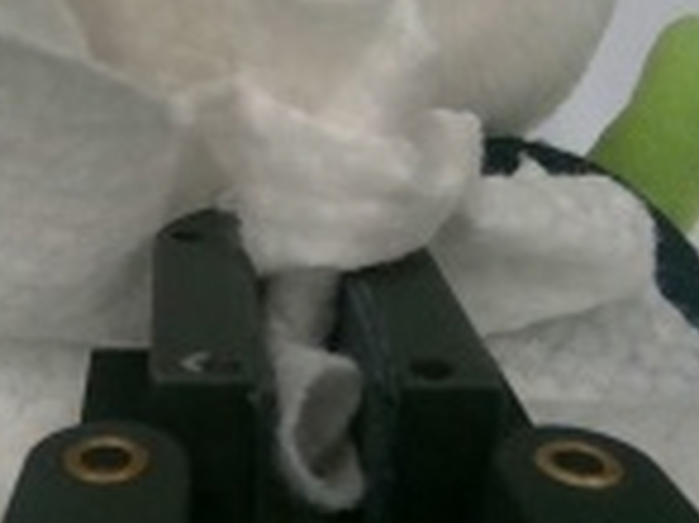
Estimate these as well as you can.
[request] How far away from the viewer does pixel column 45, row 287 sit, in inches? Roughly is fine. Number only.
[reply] 4
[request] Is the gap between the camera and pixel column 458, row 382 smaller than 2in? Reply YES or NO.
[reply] NO.
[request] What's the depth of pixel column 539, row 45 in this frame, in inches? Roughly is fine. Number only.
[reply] 5
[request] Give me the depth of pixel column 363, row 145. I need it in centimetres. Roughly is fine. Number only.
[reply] 10
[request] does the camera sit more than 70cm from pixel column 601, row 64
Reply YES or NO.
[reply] NO.
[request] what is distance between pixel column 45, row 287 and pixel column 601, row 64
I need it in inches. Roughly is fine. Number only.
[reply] 9
